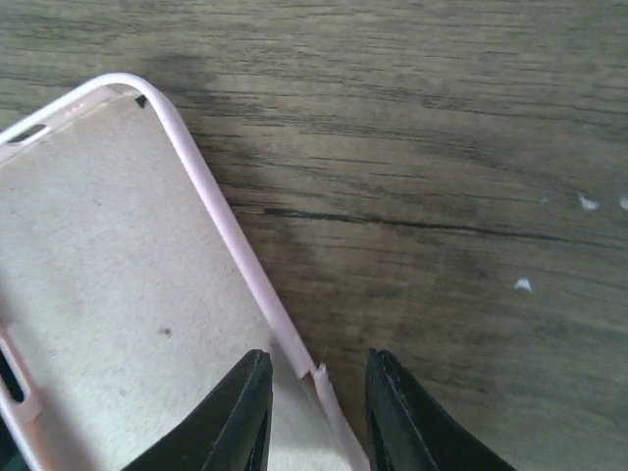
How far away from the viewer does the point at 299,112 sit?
0.347 feet

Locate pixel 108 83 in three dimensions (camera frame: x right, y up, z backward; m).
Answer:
(-0.062, 0.046, -0.115)

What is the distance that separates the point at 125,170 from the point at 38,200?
32 mm

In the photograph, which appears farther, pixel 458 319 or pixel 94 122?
pixel 94 122

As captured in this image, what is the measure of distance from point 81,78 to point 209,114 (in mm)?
45

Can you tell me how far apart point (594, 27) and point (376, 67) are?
0.053 metres

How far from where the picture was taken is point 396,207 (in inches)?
3.99

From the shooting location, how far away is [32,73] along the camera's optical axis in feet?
0.398

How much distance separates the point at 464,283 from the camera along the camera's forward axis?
9.9 cm

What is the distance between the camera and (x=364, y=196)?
0.103 meters

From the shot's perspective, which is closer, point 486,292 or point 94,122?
point 486,292

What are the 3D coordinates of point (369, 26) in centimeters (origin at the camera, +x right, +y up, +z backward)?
(1.5, 5.6, -10.2)

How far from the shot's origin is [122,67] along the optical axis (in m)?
0.115

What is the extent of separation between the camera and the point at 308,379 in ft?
0.344

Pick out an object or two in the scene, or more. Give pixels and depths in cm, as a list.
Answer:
- phone case (118, 255): 11.9 cm

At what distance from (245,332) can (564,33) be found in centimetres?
11.3

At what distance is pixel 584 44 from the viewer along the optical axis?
3.64 inches
